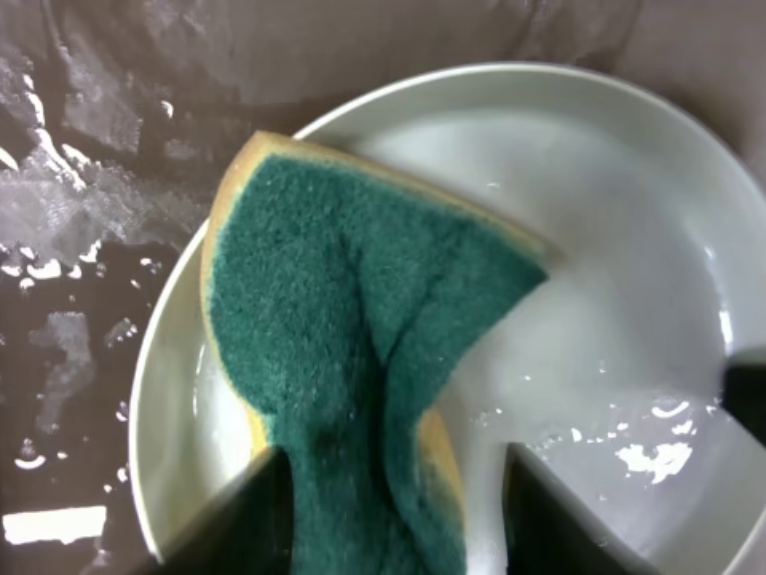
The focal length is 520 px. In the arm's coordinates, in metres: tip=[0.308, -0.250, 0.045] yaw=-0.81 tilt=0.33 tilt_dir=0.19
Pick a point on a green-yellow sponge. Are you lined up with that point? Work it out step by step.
Green-yellow sponge: pixel (367, 342)
Going straight down, the gripper lands at: (375, 420)
Offset right in the picture ≈ -0.002 m
Offset up in the picture ≈ 0.017 m
Picture right, in the arm's axes = (cos(yaw), sin(yaw)) = (cos(-0.81), sin(-0.81)) = (0.689, -0.724)
Picture up, in the arm's axes = (-sin(yaw), cos(yaw)) = (0.724, 0.689)
Move = offset right × picture right + offset up × picture up = -0.002 × (0.689, -0.724) + 0.017 × (0.724, 0.689) = (0.011, 0.013) m
Goal = tip + move = (0.308, -0.250) + (0.011, 0.013) = (0.319, -0.237) m
Distance to move = √(0.011² + 0.013²) = 0.017 m
Lined up (within 0.02 m)? 0.017 < 0.02, so yes
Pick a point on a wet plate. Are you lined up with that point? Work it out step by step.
Wet plate: pixel (653, 272)
Going straight down, the gripper lands at: (375, 420)
Offset right in the picture ≈ 0.091 m
Offset up in the picture ≈ 0.028 m
Picture right, in the arm's axes = (cos(yaw), sin(yaw)) = (cos(-0.81), sin(-0.81)) = (0.689, -0.724)
Picture up, in the arm's axes = (-sin(yaw), cos(yaw)) = (0.724, 0.689)
Move = offset right × picture right + offset up × picture up = 0.091 × (0.689, -0.724) + 0.028 × (0.724, 0.689) = (0.083, -0.047) m
Goal = tip + move = (0.308, -0.250) + (0.083, -0.047) = (0.391, -0.297) m
Distance to move = √(0.083² + (-0.047)²) = 0.095 m
Lined up (within 0.02 m)? 0.095 ≥ 0.02, so no
